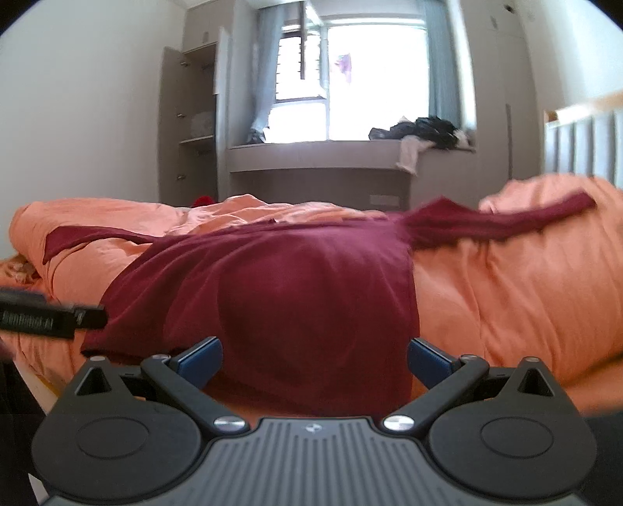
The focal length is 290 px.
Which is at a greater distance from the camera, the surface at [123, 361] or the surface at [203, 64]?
I think the surface at [203, 64].

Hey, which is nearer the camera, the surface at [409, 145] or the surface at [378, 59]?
It's the surface at [409, 145].

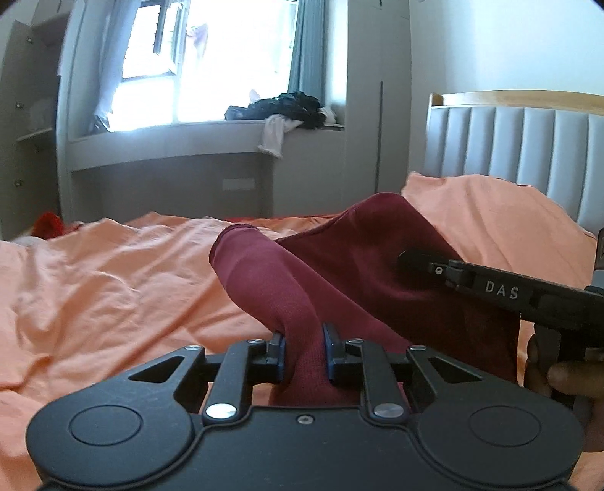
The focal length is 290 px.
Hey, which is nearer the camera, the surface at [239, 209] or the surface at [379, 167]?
It's the surface at [379, 167].

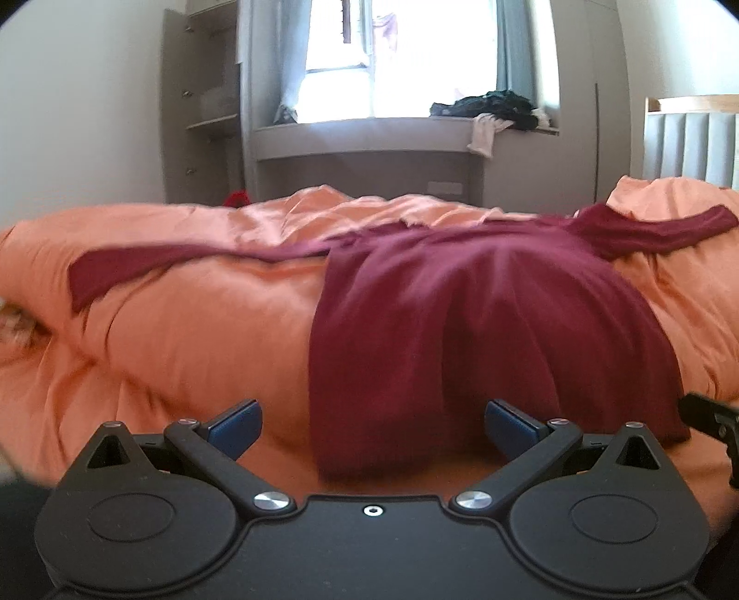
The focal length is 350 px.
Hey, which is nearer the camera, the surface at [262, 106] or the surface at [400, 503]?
It's the surface at [400, 503].

